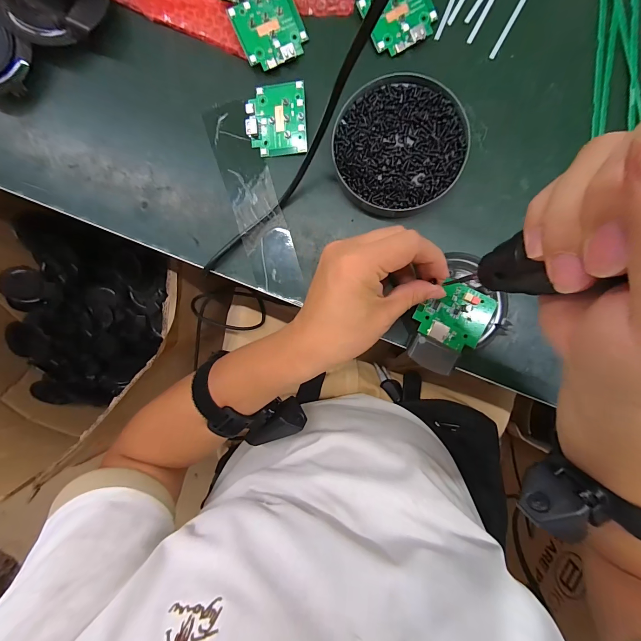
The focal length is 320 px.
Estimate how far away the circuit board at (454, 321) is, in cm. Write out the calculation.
Edge pixels: (416, 308), (480, 341)
Real size ≈ 6.3 cm
Apparent size = √((480 − 416)² + (341 − 308)²) = 72 px
Depth = focal length × real size ÷ apparent size = 320 × 6.3 ÷ 72 = 28.0 cm
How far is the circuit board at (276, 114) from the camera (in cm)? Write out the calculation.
Edge pixels: (276, 84), (276, 156)
Real size ≈ 6.7 cm
Apparent size = 156 − 84 = 72 px
Depth = focal length × real size ÷ apparent size = 320 × 6.7 ÷ 72 = 29.8 cm
